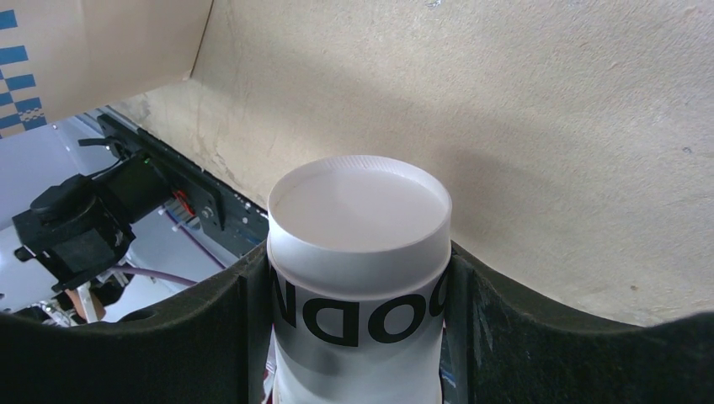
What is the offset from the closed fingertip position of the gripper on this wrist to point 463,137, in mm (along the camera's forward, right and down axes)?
(43, 54, -52)

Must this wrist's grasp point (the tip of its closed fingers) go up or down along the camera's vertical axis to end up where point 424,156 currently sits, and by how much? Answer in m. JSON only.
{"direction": "up", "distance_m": 0.046}

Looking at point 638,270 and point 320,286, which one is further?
point 638,270

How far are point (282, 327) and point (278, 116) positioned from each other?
184 mm

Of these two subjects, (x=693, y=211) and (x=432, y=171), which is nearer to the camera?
(x=693, y=211)

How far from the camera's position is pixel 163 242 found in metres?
0.63

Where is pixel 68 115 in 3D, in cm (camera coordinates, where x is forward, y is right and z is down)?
(24.0, -19.6, -6.1)

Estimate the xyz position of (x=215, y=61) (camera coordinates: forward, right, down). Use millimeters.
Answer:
(267, -109, -108)

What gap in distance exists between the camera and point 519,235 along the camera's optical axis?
0.692ft

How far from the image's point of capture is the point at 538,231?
0.20 m

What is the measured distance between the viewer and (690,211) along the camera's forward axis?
0.502 ft

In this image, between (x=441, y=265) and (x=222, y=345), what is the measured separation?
0.219 feet

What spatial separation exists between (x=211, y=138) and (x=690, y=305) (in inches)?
14.27

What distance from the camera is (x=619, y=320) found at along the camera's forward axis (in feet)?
0.69

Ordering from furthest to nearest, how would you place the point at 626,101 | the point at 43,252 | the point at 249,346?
the point at 43,252, the point at 626,101, the point at 249,346

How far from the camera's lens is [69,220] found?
33.3 centimetres

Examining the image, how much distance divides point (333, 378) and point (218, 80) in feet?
0.81

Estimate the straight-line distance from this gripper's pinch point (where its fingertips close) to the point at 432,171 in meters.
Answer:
0.09

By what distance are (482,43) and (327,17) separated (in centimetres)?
8.4

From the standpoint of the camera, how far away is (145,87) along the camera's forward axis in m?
0.27

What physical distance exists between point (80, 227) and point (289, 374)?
32.3cm

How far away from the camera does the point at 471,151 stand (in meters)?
0.20

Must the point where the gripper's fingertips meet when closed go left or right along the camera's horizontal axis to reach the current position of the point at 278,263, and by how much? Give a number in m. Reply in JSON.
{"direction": "left", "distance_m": 0.025}

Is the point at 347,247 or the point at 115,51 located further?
the point at 115,51

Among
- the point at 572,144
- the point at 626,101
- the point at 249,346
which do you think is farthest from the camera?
the point at 572,144

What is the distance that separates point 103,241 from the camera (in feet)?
1.18

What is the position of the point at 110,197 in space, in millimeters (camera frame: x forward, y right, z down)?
(376, -263, -11)
